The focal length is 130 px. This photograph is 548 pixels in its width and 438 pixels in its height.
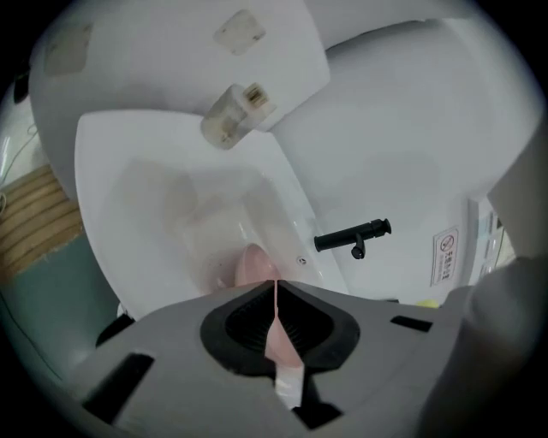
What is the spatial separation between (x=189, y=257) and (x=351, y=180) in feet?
1.41

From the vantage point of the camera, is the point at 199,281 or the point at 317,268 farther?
the point at 317,268

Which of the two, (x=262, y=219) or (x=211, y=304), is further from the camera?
(x=262, y=219)

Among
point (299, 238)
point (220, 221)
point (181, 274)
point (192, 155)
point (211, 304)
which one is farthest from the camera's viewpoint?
point (299, 238)

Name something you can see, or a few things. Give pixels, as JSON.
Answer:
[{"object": "plate", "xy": [251, 263]}]

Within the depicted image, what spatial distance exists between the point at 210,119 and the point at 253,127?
0.06 metres

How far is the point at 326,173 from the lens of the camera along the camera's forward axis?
0.35 m

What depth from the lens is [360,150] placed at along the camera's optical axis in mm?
295

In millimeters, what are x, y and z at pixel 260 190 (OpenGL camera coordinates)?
(-32, 65, -290)

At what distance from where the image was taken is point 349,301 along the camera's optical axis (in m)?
0.07

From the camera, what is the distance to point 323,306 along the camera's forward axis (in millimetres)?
64

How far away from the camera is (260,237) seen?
13.29 inches

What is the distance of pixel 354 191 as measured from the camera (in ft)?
1.12

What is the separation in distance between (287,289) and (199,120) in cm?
24.8

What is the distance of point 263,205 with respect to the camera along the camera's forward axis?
0.30m

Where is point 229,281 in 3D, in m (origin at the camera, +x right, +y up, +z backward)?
(-0.092, -0.126, -0.237)

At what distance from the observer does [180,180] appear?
14.1 cm

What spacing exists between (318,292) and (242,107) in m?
0.21
